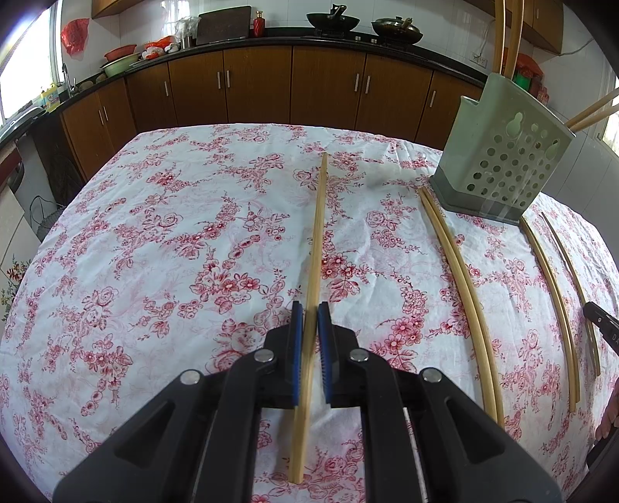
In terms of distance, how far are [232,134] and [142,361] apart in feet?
0.87

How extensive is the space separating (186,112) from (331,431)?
5.225ft

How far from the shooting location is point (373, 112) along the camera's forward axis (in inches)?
43.16

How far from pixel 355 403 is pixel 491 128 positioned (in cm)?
20.3

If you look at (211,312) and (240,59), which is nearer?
(211,312)

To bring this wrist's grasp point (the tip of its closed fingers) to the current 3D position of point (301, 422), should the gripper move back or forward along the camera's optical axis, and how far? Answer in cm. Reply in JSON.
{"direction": "back", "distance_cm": 4.2}

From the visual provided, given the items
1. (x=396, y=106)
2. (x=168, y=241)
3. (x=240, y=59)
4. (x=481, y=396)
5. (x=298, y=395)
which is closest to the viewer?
(x=298, y=395)

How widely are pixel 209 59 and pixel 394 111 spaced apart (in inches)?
41.36

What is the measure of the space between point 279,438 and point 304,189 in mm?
177

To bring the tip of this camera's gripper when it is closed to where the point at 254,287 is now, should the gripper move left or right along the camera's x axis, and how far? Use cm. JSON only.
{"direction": "left", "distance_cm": 3.1}

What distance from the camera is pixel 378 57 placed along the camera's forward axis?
843mm

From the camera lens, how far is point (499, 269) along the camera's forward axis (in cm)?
15.6

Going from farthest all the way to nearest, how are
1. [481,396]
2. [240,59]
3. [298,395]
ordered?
1. [240,59]
2. [481,396]
3. [298,395]

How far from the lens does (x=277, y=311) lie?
0.13 metres

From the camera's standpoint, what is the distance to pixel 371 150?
0.25m

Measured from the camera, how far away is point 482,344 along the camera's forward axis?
0.11 m

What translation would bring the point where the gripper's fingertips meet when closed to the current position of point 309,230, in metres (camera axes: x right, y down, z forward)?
(0.001, -0.050, 0.035)

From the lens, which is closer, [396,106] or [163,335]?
[163,335]

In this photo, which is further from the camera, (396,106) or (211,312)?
(396,106)

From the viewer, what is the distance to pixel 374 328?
123 millimetres

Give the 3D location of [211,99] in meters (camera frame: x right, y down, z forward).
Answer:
(-0.552, -0.874, 1.073)

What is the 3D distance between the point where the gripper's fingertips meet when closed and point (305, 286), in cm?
1.6

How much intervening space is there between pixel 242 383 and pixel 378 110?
1364 mm

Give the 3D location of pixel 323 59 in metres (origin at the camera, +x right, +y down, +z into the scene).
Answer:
(0.076, -0.956, 0.892)

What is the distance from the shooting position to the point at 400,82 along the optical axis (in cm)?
93.1

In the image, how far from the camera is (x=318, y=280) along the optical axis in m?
0.14

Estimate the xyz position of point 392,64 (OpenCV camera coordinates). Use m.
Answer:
(0.423, -0.945, 0.860)
